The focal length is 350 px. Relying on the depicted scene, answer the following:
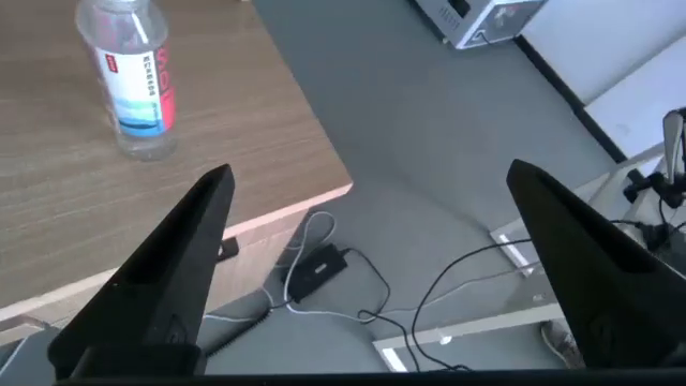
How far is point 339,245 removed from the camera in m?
1.19

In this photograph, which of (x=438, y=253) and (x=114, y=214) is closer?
(x=114, y=214)

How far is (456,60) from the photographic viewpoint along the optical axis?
1.96 meters

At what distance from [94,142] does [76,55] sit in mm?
116

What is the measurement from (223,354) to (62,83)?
782 mm

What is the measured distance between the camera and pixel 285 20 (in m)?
1.65

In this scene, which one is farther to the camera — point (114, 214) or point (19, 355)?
point (19, 355)

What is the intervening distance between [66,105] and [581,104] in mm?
2605

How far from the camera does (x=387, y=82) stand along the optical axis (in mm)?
1672

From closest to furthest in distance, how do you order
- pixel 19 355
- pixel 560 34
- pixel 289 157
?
pixel 289 157 < pixel 19 355 < pixel 560 34

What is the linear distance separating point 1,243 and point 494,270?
1.42 metres

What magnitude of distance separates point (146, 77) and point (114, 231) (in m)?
0.14

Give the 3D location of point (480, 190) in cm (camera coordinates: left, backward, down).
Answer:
(-63.2, -153.9, -1.3)

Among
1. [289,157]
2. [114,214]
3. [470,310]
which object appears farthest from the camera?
[470,310]

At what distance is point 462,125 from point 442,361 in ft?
3.59

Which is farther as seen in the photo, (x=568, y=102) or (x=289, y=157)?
(x=568, y=102)

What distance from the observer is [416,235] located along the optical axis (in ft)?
4.29

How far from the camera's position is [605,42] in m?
2.00

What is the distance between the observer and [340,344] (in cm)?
102.8

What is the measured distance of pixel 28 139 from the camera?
1.052ft

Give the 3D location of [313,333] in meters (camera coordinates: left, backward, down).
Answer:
(0.077, -1.017, 0.416)

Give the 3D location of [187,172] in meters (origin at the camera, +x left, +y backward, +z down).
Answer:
(0.159, -0.359, -0.022)

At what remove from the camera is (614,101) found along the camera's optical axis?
2.03 metres
